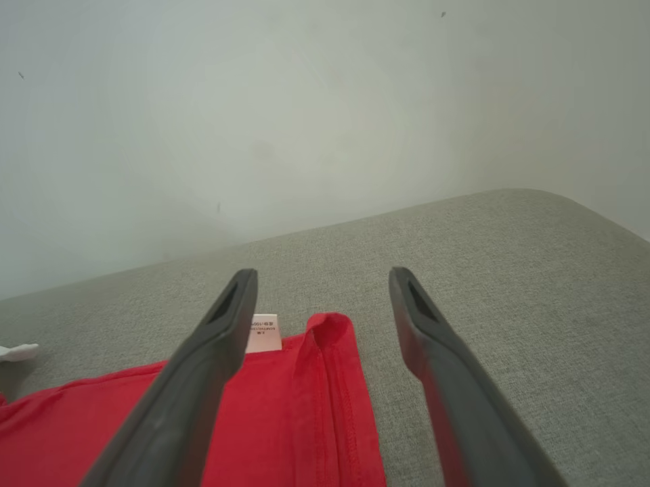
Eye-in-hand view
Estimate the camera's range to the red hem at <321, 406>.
~7 inches
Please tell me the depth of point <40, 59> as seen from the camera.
~16 inches
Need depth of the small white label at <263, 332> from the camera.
~9 inches
